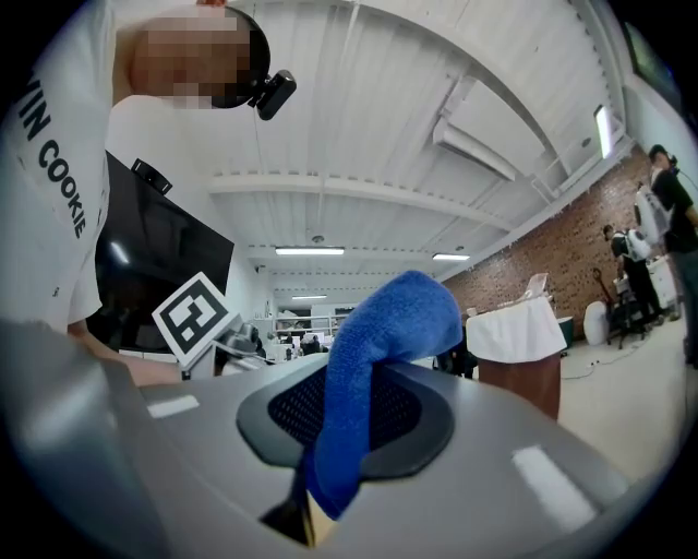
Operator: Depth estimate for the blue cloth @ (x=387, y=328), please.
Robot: 0.08 metres
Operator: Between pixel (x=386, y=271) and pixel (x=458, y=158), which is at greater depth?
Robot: Pixel (x=386, y=271)
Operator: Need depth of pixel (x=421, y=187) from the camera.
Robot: 2.09 metres
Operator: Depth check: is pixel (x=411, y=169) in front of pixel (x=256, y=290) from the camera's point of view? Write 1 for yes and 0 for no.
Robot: 1
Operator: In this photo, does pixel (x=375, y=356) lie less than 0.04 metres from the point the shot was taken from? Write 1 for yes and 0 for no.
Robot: 0
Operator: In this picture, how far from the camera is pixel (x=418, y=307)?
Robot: 0.09 metres
